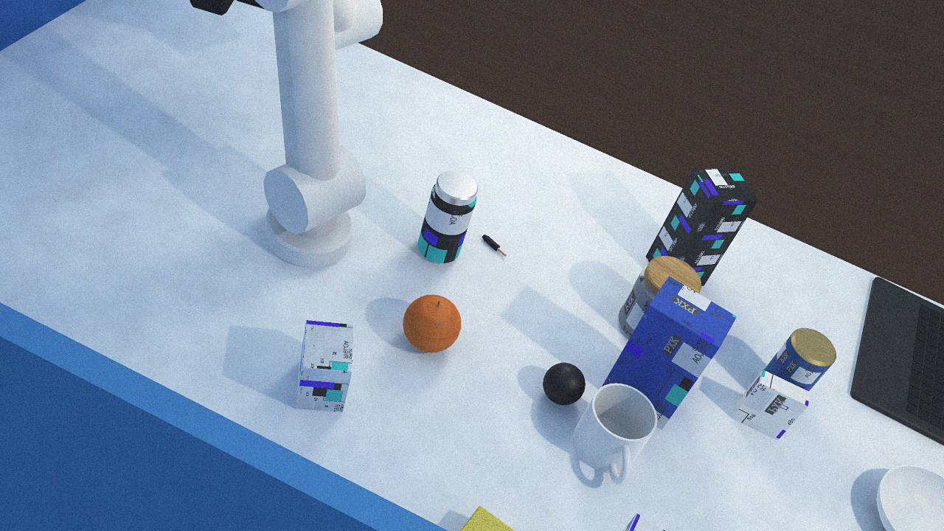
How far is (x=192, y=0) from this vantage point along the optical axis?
4.082 ft

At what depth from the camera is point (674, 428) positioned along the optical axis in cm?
122.2

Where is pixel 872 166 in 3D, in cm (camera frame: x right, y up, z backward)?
(138.6, 34.3, -308.1)

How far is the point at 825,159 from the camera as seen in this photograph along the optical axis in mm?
3039

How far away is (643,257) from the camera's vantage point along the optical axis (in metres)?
1.447

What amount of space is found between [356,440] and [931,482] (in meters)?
0.790

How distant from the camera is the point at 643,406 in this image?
1153mm

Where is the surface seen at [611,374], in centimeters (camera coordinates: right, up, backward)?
(18.9, -14.8, -120.8)

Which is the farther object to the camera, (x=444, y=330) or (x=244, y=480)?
(x=444, y=330)

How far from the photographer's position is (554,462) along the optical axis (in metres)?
1.140

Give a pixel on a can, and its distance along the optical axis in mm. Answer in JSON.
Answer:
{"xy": [803, 358], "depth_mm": 1204}

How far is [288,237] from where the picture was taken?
1.248 meters

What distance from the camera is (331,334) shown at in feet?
3.560

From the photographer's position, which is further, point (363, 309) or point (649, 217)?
point (649, 217)

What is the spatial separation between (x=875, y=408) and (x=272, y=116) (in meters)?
1.049

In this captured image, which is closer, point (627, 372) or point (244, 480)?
point (244, 480)

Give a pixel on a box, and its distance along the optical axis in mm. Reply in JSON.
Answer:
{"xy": [324, 366], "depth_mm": 1051}

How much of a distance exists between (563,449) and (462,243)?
343 millimetres

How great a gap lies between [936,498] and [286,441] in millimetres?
882
